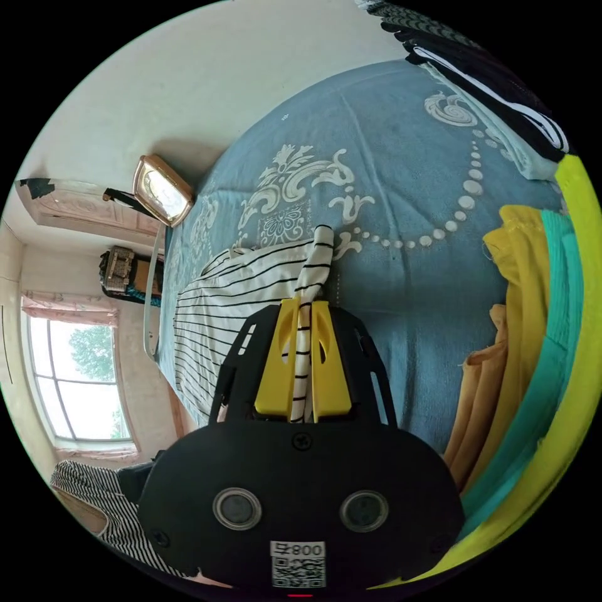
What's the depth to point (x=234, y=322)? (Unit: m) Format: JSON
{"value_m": 0.325}
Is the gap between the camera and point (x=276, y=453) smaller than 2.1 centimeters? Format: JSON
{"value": false}
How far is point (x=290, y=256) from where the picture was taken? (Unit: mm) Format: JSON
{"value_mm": 244}
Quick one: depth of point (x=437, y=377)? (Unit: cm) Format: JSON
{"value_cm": 13.1}
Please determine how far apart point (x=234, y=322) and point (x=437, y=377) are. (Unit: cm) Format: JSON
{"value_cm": 32.9}
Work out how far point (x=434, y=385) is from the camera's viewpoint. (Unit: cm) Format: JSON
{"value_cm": 13.1}
